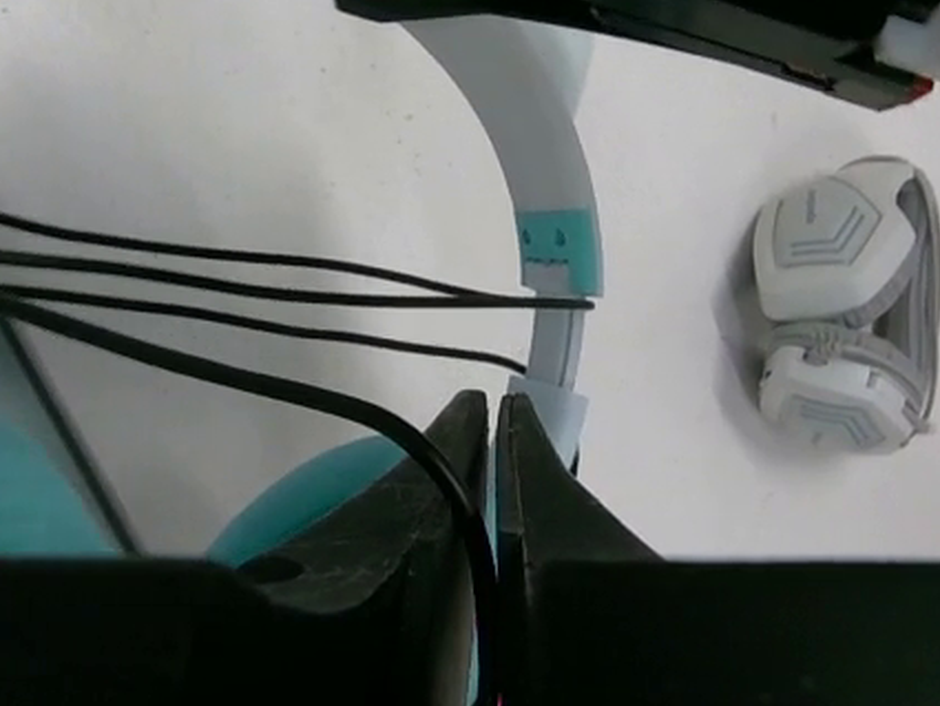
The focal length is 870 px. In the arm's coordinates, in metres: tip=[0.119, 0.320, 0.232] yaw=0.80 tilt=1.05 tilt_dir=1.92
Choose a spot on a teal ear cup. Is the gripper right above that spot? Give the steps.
Teal ear cup: at (299, 503)
Spot straight below the gripper: (152, 359)
Error right in the image ≈ -0.003 m
Error up in the image ≈ -0.029 m
Image right, in the arm's axes = (cos(yaw), sin(yaw)) = (cos(0.80), sin(0.80)) = (0.697, 0.717)
Image up, in the arm's axes = (-sin(yaw), cos(yaw)) = (-0.717, 0.697)
Move = error right × image right + error up × image up = -0.003 × (0.697, 0.717) + (-0.029) × (-0.717, 0.697) = (0.019, -0.022) m
Goal = tip + move = (0.119, 0.320) + (0.019, -0.022) = (0.138, 0.298) m
Length of the move = √(0.019² + (-0.022)²) = 0.029 m
Lined up (within 0.02 m)? 0.029 ≥ 0.02, so no
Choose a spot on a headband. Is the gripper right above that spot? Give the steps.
Headband: at (547, 162)
Spot straight below the gripper: (152, 359)
Error right in the image ≈ 0.049 m
Error up in the image ≈ 0.054 m
Image right, in the arm's axes = (cos(yaw), sin(yaw)) = (cos(0.80), sin(0.80)) = (0.697, 0.717)
Image up, in the arm's axes = (-sin(yaw), cos(yaw)) = (-0.717, 0.697)
Move = error right × image right + error up × image up = 0.049 × (0.697, 0.717) + 0.054 × (-0.717, 0.697) = (-0.005, 0.073) m
Goal = tip + move = (0.119, 0.320) + (-0.005, 0.073) = (0.114, 0.393) m
Length of the move = √((-0.005)² + 0.073²) = 0.073 m
Lined up (within 0.02 m)? 0.073 ≥ 0.02, so no
